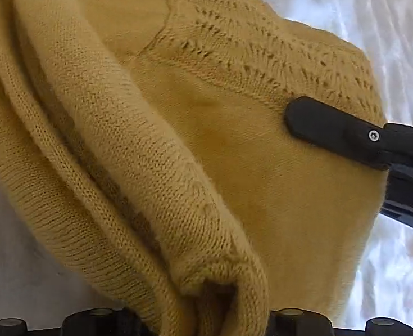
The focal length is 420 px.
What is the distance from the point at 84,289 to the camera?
0.157m

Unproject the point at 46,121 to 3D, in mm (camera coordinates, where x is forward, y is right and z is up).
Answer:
(116, -47, 14)

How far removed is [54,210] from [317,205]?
0.104 meters

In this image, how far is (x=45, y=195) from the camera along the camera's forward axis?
0.112m

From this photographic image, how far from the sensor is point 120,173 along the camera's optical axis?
0.345ft

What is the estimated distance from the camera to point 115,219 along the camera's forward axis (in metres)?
0.105

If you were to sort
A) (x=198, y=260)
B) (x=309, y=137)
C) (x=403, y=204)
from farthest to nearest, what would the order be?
(x=403, y=204), (x=309, y=137), (x=198, y=260)

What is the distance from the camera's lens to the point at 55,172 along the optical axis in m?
0.114

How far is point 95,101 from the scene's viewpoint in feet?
0.366

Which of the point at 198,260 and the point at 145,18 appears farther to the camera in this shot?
the point at 145,18

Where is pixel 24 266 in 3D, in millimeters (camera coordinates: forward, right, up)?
(143, -68, -36)

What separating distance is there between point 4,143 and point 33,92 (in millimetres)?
18

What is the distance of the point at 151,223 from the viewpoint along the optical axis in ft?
0.337

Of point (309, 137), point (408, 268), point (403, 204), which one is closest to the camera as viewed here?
point (309, 137)

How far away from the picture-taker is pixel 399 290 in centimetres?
42.3

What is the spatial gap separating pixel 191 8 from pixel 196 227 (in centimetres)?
11.8

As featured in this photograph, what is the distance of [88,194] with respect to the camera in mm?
107

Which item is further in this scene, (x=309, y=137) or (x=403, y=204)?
(x=403, y=204)

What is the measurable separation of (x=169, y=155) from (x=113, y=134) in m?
0.016

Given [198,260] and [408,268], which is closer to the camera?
[198,260]

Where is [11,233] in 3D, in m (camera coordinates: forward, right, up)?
(0.142, -0.072, -0.023)

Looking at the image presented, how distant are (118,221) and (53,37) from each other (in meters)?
0.061
